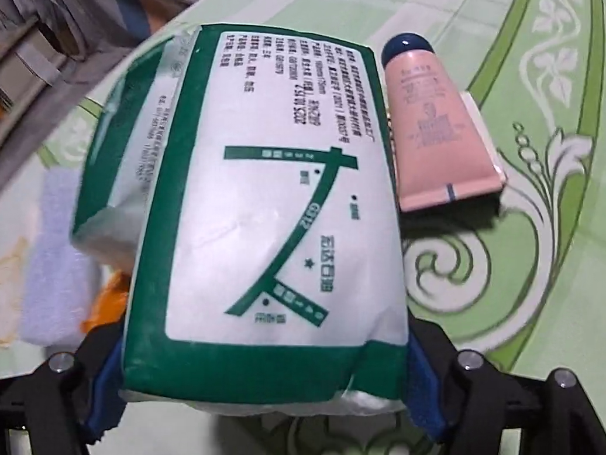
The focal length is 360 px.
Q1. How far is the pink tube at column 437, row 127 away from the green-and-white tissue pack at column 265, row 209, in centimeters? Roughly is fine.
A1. About 12 centimeters apart.

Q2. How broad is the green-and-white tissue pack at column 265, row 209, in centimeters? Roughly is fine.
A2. That'd be about 7 centimeters.

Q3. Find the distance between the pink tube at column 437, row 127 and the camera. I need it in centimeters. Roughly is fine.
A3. I'd say 16 centimeters.

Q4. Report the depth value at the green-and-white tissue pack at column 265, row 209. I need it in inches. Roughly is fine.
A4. About 4 inches.

